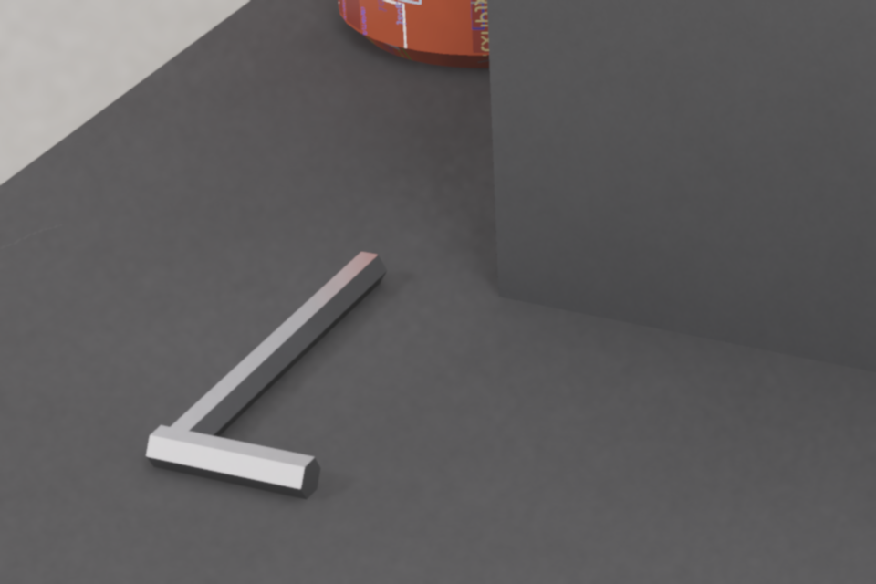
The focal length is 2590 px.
[request] Give me the depth of the surface at (x=716, y=332). Answer in centimeters.
[reply] Approximately 53.1 cm.
[request] Give me the depth of the hex key at (x=248, y=383). Answer in centimeters.
[reply] Approximately 51.2 cm.
[request] Give me the depth of the surface at (x=348, y=217). Answer in centimeters.
[reply] Approximately 59.3 cm.
[request] Give me the depth of the surface at (x=514, y=73). Answer in centimeters.
[reply] Approximately 52.8 cm.
[request] Give me the depth of the surface at (x=482, y=71). Answer in centimeters.
[reply] Approximately 66.8 cm.
[request] Give me the depth of the surface at (x=643, y=33). Answer in centimeters.
[reply] Approximately 50.9 cm.
